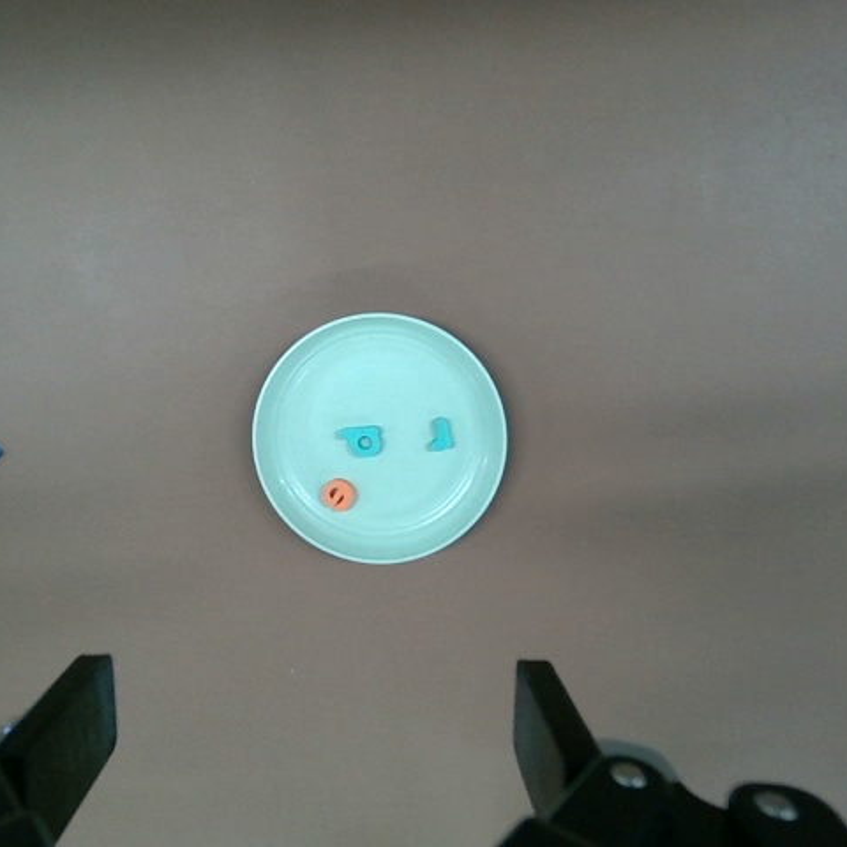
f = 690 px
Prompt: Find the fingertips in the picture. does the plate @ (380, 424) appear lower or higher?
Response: Higher.

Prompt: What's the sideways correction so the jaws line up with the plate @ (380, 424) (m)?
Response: Right: 0.026m.

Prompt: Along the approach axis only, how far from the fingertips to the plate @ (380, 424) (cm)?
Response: 39.2cm.

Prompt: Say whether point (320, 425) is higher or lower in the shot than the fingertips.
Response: Higher.

